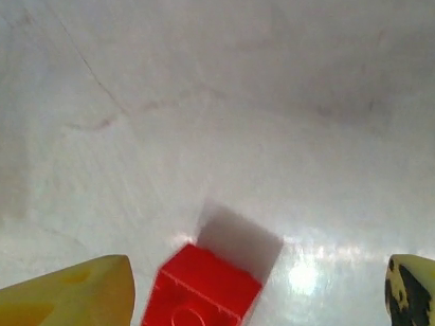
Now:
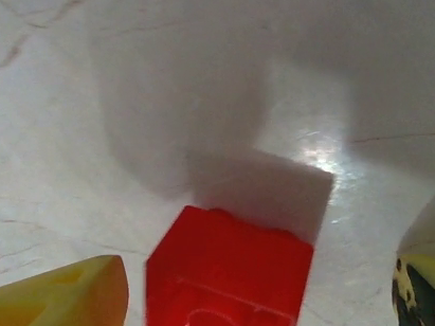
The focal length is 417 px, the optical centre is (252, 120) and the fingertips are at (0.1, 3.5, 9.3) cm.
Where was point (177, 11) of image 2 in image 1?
[211, 126]
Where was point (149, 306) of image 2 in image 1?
[151, 300]
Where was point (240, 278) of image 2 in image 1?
[212, 290]
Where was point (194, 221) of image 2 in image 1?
[190, 253]
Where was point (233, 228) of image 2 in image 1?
[214, 262]
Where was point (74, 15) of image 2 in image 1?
[151, 113]
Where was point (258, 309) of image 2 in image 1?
[220, 310]
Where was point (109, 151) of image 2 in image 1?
[145, 197]
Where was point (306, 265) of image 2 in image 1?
[254, 293]
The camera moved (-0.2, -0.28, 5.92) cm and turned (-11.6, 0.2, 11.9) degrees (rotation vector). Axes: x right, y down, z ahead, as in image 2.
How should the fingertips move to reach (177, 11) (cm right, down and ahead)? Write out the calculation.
Match in image 1: (211, 126)
Lens distortion: small
Without the rotation = (211, 126) rotated by (11.6, -0.2, -11.9) degrees = (202, 50)
Disparity in y = 50 − 11 = 39 px
Pixels from centre = 50 − 120 = -70 px
Depth = (focal length × move down − pixels from centre × move ahead) / disparity = (417 × (-0.28) − (-70) × 5.92) / 39 = (-116.76 − (-414.4)) / 39 = 297.64 / 39 = 7.6 cm
Right of the camera = (x − centre x) × depth / focal length = (177 − 252) × 7.6 / 417 = -1.4 cm
Down from the camera = (y − centre y) × depth / focal length = (11 − 120) × 7.6 / 417 = -2.0 cm
From the fingertips = (right, down, depth) − fingertips = (-1.4, -2.0, 7.6) − (0.1, 3.5, 9.3) = (-1.5, -5.5, -1.7) cm
Is that point where the fingertips would close? no
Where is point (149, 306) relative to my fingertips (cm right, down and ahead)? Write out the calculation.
Match in image 1: (151, 300)
Lens distortion: small
Without the rotation = (151, 300) rotated by (11.6, -0.2, -11.9) degrees = (185, 223)
Disparity in y = 223 − 306 = -83 px
Pixels from centre = 223 − 120 = 103 px
Depth = (focal length × move down − pixels from centre × move ahead) / disparity = (417 × (-0.28) − 103 × 5.92) / (-83) = (-116.76 − 609.76) / (-83) = -726.52 / (-83) = 8.8 cm
Right of the camera = (x − centre x) × depth / focal length = (149 − 252) × 8.8 / 417 = -2.2 cm
Down from the camera = (y − centre y) × depth / focal length = (306 − 120) × 8.8 / 417 = 3.9 cm
From the fingertips = (right, down, depth) − fingertips = (-2.2, 3.9, 8.8) − (0.1, 3.5, 9.3) = (-2.3, 0.4, -0.5) cm
Is that point where the fingertips would close? maybe
